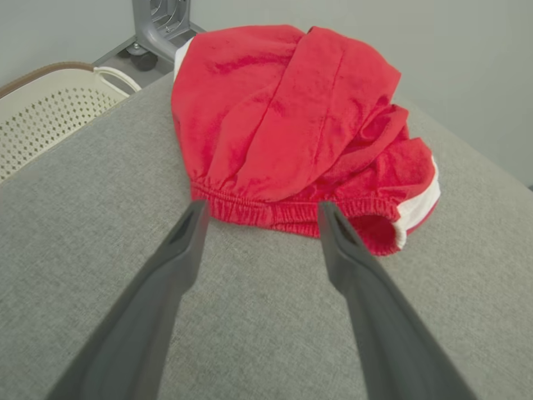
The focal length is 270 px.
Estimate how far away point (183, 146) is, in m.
0.188
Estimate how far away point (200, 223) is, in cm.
9.4
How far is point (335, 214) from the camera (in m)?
0.095
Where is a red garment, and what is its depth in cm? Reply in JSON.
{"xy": [292, 133], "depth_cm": 19.5}
